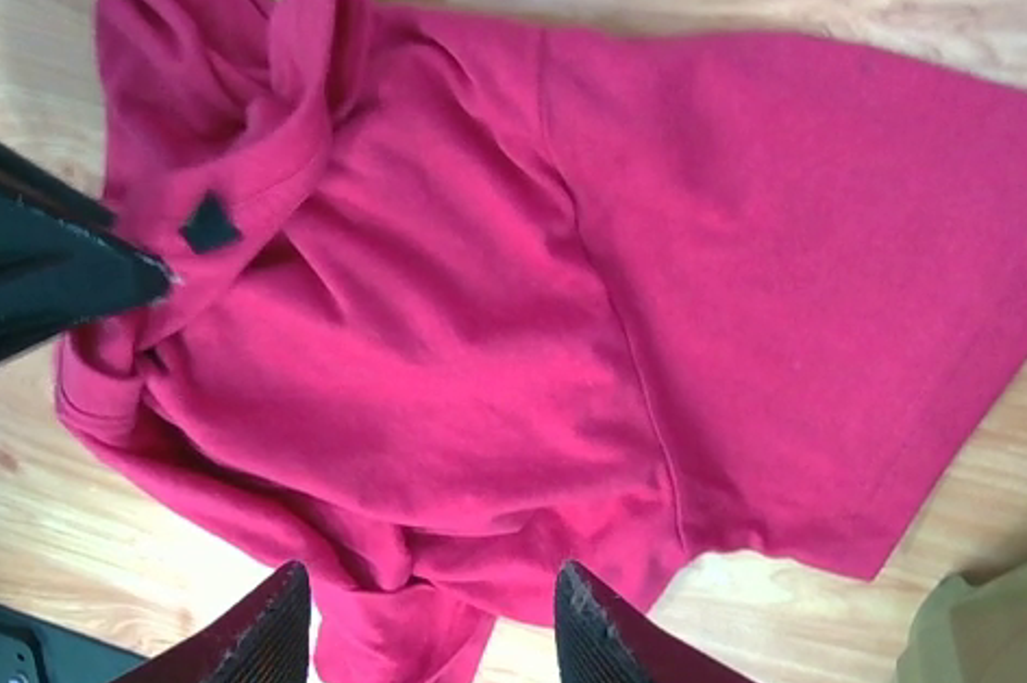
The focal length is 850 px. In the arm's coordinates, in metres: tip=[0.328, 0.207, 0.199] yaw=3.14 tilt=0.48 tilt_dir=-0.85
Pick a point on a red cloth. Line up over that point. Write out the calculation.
Red cloth: pixel (625, 305)
Spot straight below the gripper: (601, 287)
Offset right in the image ≈ 0.009 m
Offset up in the image ≈ -0.007 m
Image right, in the arm's axes = (cos(yaw), sin(yaw)) = (cos(3.14), sin(3.14)) = (-1.000, 0.002)
Image up, in the arm's axes = (-sin(yaw), cos(yaw)) = (-0.002, -1.000)
Move = offset right × image right + offset up × image up = 0.009 × (-1.000, 0.002) + (-0.007) × (-0.002, -1.000) = (-0.009, 0.007) m
Goal = tip + move = (0.328, 0.207) + (-0.009, 0.007) = (0.319, 0.214) m
Length of the move = √((-0.009)² + 0.007²) = 0.011 m
Lined up before the move (within 0.02 m)? 0.011 < 0.02, so yes
